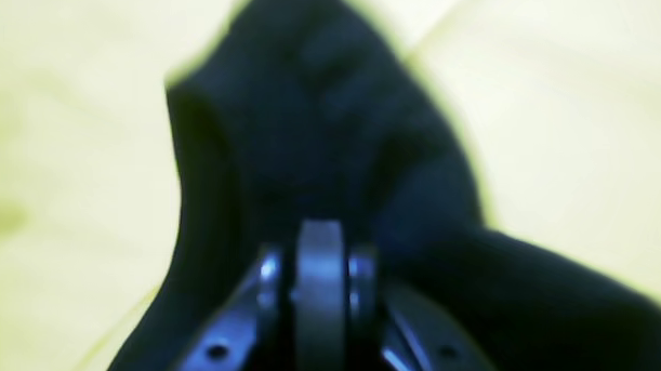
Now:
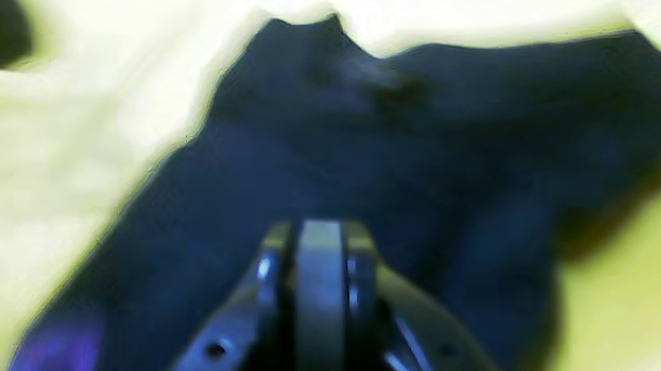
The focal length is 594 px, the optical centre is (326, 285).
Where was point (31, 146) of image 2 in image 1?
[35, 346]
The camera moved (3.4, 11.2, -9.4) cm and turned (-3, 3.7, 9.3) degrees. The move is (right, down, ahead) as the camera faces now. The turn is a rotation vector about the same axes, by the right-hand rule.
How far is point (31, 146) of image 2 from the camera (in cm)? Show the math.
Same point in image 1: (35, 346)
Lens distortion: small
With the camera's turn undone = (35, 346) rotated by (3, -3.7, -9.3) degrees = (0, 367)
Shift in y = 367 - 146 = 221 px
Pixels from centre = 367 - 285 = 82 px
Depth = (focal length * move down - pixels from centre * move ahead) / shift = (594 * 11.2 - 82 * (-9.4)) / 221 = (6652.8 - (-770.8)) / 221 = 7423.6 / 221 = 33.6 cm
